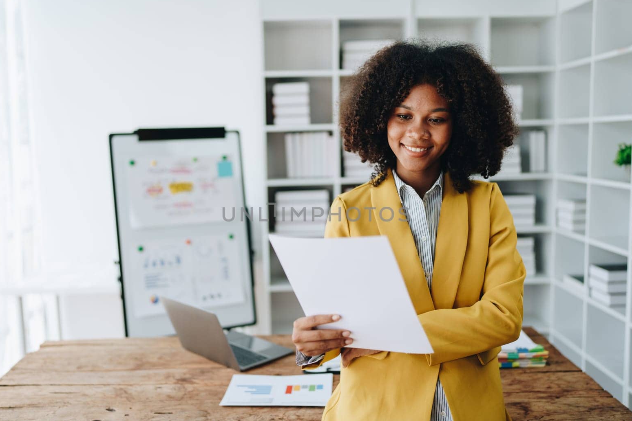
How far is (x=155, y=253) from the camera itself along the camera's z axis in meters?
2.33

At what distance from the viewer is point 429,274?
1.13 metres

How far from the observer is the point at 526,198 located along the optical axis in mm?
3247

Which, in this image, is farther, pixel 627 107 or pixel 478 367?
pixel 627 107

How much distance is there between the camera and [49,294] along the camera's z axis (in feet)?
10.2

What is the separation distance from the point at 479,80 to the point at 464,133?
0.39 feet

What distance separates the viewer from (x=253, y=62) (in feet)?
11.0

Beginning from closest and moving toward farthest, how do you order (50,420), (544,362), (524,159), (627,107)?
1. (50,420)
2. (544,362)
3. (627,107)
4. (524,159)

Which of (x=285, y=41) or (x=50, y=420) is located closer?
(x=50, y=420)

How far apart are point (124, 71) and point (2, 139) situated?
843 millimetres

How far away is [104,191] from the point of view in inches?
132

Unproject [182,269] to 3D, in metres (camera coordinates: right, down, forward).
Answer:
(-0.60, 0.26, 2.36)

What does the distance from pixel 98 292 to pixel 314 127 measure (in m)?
1.54

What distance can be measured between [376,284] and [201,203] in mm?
1595

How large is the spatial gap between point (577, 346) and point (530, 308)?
1.73 ft

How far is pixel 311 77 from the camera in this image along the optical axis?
340 centimetres

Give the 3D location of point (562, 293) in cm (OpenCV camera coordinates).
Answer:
(151, 51, 326)

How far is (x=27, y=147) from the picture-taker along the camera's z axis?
3214 millimetres

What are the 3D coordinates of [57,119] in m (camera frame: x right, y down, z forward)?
(-1.61, -0.57, 3.31)

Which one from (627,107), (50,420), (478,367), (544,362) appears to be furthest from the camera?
(627,107)

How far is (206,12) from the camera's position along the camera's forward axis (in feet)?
10.9

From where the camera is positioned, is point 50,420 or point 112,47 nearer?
point 50,420

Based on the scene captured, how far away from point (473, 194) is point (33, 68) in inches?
121
